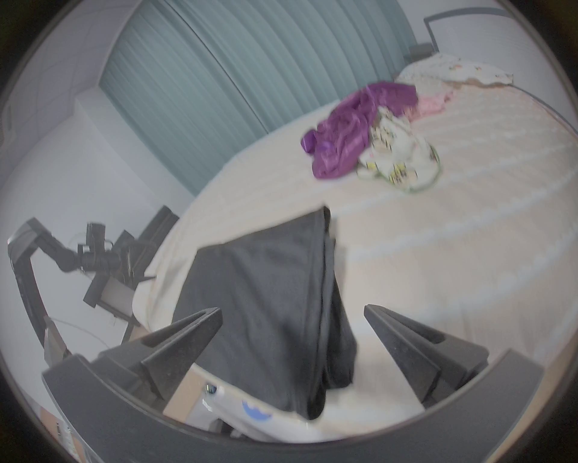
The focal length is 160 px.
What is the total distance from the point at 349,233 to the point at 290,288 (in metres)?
0.100

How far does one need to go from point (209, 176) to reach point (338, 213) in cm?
228.7

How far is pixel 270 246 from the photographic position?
0.218 meters

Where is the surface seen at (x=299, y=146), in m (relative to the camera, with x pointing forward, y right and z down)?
(0.519, 0.039, -0.306)

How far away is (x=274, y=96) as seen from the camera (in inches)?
46.66

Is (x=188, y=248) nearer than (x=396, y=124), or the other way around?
(x=396, y=124)

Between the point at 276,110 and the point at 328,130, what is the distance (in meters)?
1.390

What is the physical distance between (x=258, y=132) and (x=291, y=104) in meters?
0.460

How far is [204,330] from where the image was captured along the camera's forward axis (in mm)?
69

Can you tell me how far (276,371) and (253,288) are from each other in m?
0.099

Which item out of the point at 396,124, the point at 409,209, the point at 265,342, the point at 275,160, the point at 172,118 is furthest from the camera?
the point at 172,118

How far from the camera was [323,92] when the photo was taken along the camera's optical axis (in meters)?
1.100

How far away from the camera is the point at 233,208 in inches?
17.84

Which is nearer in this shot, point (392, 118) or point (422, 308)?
point (422, 308)

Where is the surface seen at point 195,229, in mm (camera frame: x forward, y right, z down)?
(543, -357, -10)

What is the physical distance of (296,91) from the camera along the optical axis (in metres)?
1.126

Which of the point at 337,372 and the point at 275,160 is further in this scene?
the point at 275,160

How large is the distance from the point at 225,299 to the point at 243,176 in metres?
0.563

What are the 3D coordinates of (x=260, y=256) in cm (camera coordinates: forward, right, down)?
(21.6, -3.9, 3.4)

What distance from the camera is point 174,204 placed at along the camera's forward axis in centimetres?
198.8

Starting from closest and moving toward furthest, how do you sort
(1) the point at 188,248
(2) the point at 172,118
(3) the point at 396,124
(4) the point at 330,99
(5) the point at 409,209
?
(5) the point at 409,209
(3) the point at 396,124
(1) the point at 188,248
(4) the point at 330,99
(2) the point at 172,118

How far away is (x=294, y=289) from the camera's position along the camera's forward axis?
161 millimetres

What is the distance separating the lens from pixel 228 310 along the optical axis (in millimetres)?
185
